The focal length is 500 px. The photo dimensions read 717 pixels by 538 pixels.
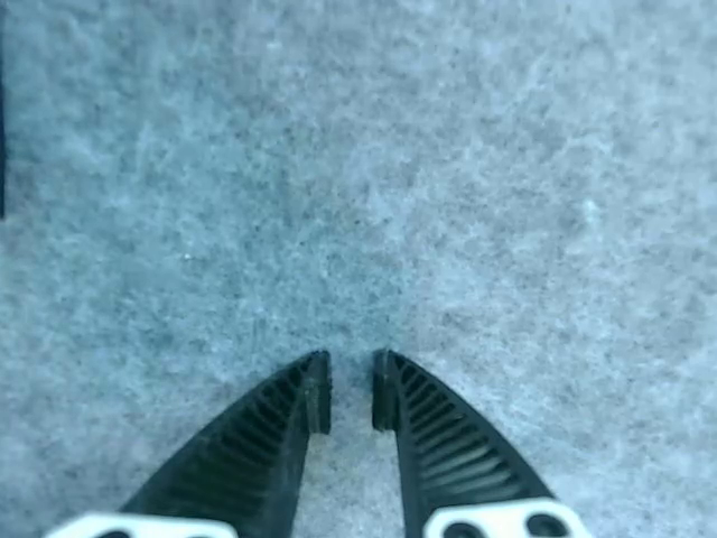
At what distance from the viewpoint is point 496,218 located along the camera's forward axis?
117 millimetres

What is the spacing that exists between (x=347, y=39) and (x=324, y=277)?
5.2 cm

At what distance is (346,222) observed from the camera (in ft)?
0.38

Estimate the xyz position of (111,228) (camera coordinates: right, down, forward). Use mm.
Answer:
(-58, -9, 113)

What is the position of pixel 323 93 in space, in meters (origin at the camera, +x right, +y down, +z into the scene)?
(-0.011, -0.038, 0.110)

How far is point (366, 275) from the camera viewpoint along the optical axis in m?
0.12

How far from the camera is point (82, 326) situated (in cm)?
11.6

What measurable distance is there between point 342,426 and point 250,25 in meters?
0.09

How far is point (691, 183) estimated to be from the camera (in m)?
0.12

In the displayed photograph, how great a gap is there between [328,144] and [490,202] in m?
0.04

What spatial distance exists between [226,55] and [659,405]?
13.1cm

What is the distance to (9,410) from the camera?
11.8 cm

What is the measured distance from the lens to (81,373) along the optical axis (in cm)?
11.8

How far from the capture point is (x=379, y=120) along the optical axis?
0.11 metres

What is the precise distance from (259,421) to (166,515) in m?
0.02

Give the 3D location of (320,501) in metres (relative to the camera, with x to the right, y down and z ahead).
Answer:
(-0.013, 0.058, 0.127)

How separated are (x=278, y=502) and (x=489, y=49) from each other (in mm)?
100

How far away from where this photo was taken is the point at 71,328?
116 millimetres
